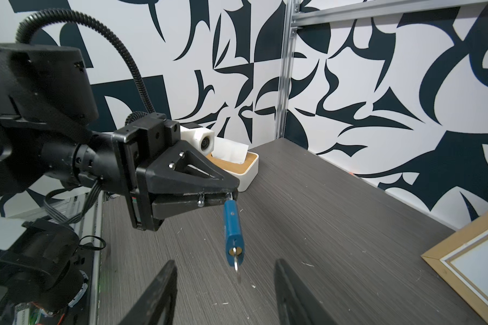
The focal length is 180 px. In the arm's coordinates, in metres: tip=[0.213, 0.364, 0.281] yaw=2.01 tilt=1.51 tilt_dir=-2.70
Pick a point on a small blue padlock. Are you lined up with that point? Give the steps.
Small blue padlock: at (233, 224)
Spot straight below the gripper: below the picture
Offset right in the picture ≈ 0.005 m
Offset up in the picture ≈ 0.039 m
Picture right, in the arm's axes = (cos(yaw), sin(yaw)) = (cos(2.01), sin(2.01)) = (-0.425, 0.905)
Picture up, in the arm's axes = (-sin(yaw), cos(yaw)) = (-0.905, -0.425)
Move = offset right × picture right + offset up × picture up = 0.005 × (-0.425, 0.905) + 0.039 × (-0.905, -0.425) = (-0.037, -0.012) m
Target = tip + move = (0.213, 0.364) + (-0.037, -0.012) = (0.176, 0.352) m
Length of the move = √((-0.037)² + (-0.012)²) = 0.039 m
Lined up (within 0.02 m)? 0.039 ≥ 0.02, so no
